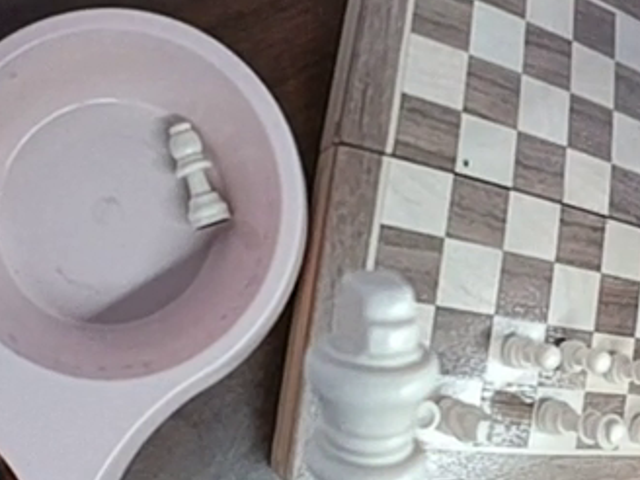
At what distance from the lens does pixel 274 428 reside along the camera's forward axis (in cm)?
27.7

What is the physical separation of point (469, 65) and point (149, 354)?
189mm

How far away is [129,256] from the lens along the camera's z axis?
254mm

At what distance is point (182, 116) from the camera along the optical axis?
0.845ft

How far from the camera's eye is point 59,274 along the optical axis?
0.803 feet

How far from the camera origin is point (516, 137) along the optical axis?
0.296 m

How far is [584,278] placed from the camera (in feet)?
0.997

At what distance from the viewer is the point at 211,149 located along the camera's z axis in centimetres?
25.8

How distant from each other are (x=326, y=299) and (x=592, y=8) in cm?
21.6

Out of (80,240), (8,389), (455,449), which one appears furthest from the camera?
(455,449)

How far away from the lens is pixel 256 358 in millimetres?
277

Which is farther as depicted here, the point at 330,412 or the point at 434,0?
the point at 434,0

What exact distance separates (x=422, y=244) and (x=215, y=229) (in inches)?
3.42

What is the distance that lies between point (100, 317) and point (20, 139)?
77mm

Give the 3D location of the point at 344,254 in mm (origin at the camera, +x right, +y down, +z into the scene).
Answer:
(10, 6, 266)

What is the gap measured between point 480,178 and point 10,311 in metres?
0.204

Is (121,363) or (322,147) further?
(322,147)

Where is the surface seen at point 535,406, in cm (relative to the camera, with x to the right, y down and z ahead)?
(10.1, 7.9, 29.1)

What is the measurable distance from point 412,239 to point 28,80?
0.166 meters

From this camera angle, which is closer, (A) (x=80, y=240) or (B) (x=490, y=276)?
(A) (x=80, y=240)

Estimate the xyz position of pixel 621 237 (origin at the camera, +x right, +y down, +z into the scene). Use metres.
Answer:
(0.155, -0.001, 0.314)

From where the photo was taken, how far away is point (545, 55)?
1.007 ft

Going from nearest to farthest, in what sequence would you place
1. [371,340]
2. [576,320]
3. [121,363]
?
[371,340], [121,363], [576,320]
